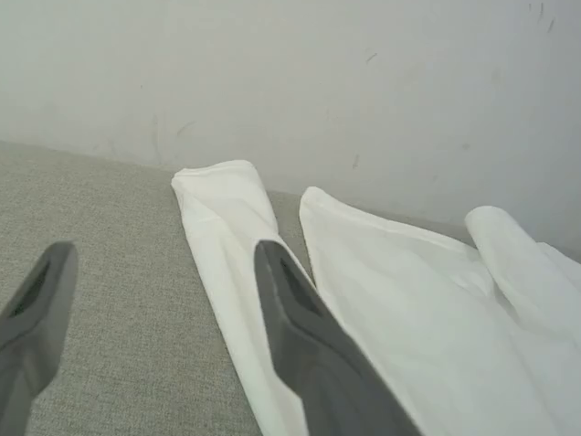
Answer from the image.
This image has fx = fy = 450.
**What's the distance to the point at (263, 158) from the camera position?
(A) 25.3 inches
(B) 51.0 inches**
(A)

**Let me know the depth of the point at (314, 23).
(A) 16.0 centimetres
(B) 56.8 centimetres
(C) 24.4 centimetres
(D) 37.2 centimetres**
(B)

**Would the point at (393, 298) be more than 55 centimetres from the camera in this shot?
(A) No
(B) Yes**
(A)

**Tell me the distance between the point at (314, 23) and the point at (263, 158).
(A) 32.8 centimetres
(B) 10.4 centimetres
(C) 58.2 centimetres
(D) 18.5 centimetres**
(D)

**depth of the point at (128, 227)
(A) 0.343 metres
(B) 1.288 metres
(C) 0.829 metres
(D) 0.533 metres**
(A)

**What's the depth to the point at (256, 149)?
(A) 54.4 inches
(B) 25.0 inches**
(B)

